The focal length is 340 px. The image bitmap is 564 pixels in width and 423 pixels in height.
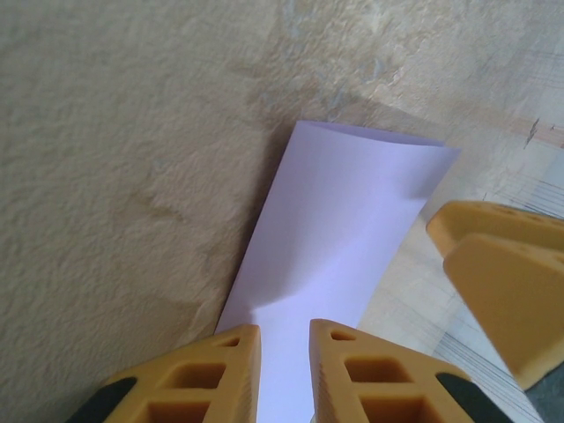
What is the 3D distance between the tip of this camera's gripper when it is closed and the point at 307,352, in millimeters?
34

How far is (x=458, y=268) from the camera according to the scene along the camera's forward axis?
0.110 metres

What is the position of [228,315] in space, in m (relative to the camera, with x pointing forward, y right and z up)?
(0.082, -0.012, -0.025)

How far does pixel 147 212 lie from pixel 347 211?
0.050 meters

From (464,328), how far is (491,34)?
0.671 meters

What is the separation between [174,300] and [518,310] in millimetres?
92

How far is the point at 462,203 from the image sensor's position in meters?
0.143

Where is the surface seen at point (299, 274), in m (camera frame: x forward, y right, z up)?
(0.090, 0.005, -0.017)

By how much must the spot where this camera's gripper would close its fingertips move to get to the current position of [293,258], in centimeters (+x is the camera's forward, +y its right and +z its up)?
(-0.9, 0.3, 2.2)

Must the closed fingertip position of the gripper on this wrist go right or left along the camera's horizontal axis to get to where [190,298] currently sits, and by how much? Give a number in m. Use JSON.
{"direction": "left", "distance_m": 0.019}

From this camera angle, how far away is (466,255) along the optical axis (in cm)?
10.9

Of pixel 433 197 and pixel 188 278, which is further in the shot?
pixel 433 197

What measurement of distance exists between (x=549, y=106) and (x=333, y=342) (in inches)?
11.93

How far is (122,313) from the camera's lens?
2.32 inches

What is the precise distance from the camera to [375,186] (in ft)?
0.281

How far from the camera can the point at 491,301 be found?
10.1 cm

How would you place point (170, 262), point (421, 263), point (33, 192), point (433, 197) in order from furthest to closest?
point (421, 263) > point (433, 197) > point (170, 262) > point (33, 192)

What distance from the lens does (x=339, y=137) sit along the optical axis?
0.069m

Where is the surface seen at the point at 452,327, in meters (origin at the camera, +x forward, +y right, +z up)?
(0.665, 0.340, -0.231)

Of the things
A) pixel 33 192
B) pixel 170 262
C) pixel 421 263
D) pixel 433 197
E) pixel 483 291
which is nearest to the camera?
pixel 33 192

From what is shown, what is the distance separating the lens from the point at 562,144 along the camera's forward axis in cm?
50.3

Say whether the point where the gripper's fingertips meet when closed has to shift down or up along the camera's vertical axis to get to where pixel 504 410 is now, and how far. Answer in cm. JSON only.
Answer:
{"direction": "down", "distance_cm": 33.8}

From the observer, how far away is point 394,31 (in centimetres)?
7.6

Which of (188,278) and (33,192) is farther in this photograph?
(188,278)

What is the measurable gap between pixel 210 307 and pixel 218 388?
0.063 feet

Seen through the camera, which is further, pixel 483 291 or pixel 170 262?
pixel 483 291

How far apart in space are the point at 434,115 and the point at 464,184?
0.095 metres
